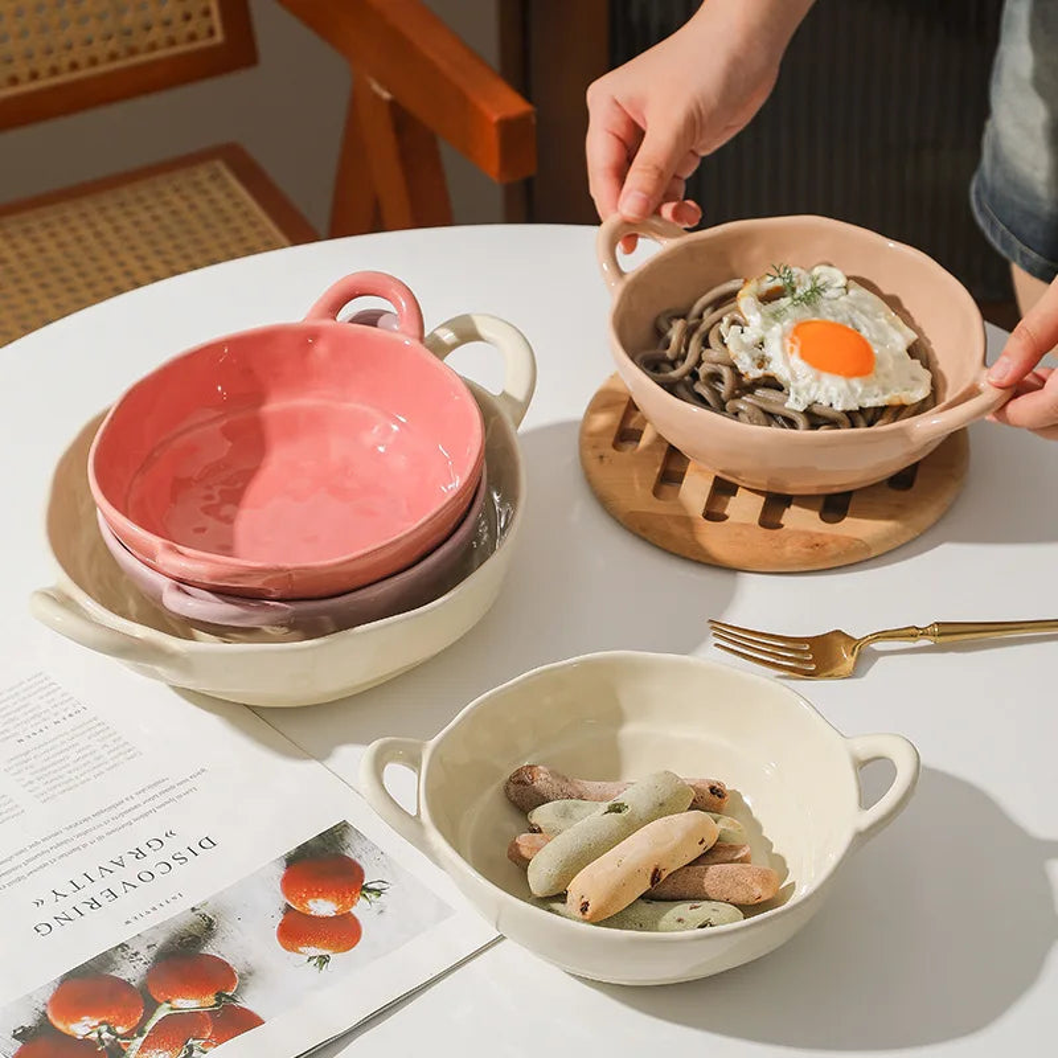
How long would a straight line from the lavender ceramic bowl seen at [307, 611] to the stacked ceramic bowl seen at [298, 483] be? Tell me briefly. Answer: 13.5 cm or so.
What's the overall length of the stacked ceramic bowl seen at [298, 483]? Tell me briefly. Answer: Around 26.9 cm, longest side.
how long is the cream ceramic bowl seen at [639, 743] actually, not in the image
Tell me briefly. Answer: Estimated 23.6 cm.
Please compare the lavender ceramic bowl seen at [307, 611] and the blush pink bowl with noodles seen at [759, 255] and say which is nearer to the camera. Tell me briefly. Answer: The lavender ceramic bowl is the nearer one.
